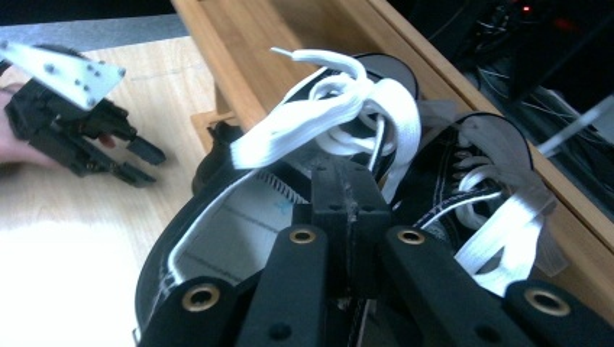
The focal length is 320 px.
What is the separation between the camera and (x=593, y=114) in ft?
4.542

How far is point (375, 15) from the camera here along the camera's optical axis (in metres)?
0.348

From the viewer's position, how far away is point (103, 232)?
1.145 feet

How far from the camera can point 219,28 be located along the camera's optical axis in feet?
0.931

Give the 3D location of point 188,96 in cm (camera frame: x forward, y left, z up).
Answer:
(47.7, 17.8, 11.7)

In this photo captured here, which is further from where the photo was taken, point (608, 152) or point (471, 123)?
point (608, 152)

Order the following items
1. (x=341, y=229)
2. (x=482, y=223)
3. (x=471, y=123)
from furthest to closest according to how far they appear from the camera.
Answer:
(x=471, y=123) → (x=482, y=223) → (x=341, y=229)

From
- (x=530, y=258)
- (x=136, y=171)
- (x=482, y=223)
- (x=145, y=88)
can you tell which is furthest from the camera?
(x=145, y=88)

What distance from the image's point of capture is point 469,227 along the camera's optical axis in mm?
136

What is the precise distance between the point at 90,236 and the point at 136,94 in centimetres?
21.7

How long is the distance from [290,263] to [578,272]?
25.8 centimetres

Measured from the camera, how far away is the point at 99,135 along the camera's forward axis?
347 millimetres

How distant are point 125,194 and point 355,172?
356 mm

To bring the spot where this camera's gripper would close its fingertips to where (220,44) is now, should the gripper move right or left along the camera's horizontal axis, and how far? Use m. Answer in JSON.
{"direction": "left", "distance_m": 0.082}

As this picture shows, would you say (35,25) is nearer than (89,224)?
No

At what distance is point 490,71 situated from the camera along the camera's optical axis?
1.765 m

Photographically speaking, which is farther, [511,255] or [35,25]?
[35,25]

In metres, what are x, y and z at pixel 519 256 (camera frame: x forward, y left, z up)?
(0.106, -0.072, -0.028)

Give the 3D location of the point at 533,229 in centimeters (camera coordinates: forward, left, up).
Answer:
(11.0, -8.0, -2.0)

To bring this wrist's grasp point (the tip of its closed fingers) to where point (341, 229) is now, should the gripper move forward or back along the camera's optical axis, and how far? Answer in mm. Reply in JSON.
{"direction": "back", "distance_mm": 30}

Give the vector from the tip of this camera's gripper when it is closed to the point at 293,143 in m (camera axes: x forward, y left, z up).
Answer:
(0.011, 0.014, 0.018)

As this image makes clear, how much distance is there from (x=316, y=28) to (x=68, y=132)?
256 mm

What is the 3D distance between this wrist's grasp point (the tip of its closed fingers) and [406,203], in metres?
0.062

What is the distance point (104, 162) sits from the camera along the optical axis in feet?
1.019

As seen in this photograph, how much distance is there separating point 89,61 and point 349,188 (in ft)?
0.949

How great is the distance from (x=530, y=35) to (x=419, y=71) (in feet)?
5.482

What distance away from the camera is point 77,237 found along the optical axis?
1.118ft
